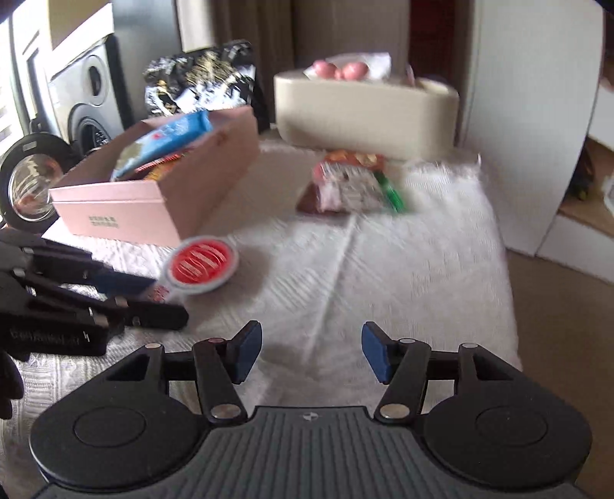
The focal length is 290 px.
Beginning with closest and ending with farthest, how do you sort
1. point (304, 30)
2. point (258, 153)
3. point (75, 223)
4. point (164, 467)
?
point (164, 467), point (75, 223), point (258, 153), point (304, 30)

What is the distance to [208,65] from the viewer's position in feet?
1.104

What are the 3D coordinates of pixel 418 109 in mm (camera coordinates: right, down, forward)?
(117, -164, 268)

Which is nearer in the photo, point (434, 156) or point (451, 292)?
point (451, 292)

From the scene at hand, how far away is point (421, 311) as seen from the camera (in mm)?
175

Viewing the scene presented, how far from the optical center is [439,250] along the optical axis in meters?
0.215

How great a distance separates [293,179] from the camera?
0.982 feet

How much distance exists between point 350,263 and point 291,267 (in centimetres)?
4.3

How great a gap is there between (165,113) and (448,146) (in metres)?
0.445

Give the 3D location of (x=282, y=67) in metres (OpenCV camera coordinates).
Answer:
(-0.074, -0.487, 0.604)

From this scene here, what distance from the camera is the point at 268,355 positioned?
0.513ft

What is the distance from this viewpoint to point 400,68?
63.9 cm

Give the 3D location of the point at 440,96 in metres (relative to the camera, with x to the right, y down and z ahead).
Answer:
(0.141, -0.179, 0.254)

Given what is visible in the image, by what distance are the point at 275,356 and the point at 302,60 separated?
30.76 inches

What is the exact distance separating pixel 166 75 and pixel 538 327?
3.962 ft

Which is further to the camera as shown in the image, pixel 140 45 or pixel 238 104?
pixel 140 45

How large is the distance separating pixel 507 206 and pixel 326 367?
1.027m

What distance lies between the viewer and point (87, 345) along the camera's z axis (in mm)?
91

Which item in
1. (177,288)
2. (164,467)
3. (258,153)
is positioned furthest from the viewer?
(258,153)

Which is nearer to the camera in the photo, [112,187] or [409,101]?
[112,187]

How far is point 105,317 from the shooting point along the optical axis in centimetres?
10.7

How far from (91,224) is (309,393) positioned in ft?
0.881

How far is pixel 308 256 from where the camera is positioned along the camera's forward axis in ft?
0.703
